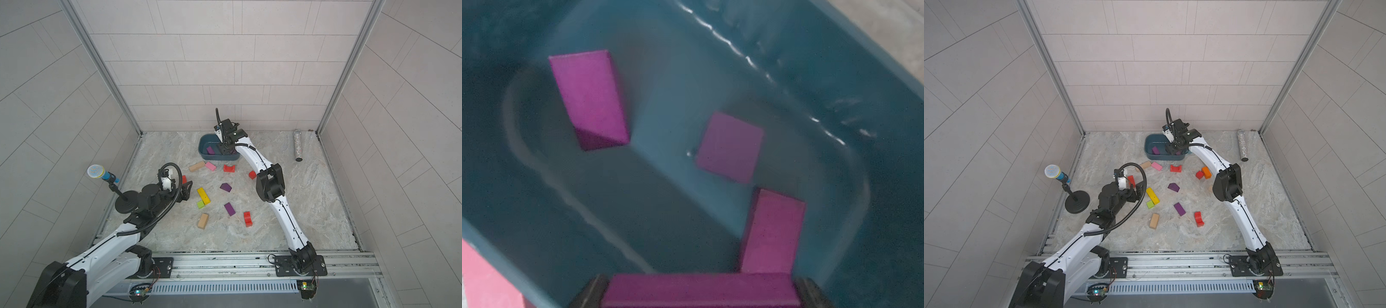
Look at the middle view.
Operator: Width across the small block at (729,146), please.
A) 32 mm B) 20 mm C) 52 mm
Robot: A)
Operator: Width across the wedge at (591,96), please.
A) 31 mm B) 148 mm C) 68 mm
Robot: A)
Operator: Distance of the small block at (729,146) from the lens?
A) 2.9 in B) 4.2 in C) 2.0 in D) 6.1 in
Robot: D)
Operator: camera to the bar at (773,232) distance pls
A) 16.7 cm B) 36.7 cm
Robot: A)
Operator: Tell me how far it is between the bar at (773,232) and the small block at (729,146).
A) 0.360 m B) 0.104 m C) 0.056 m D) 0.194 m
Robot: C)
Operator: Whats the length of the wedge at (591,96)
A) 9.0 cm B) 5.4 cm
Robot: B)
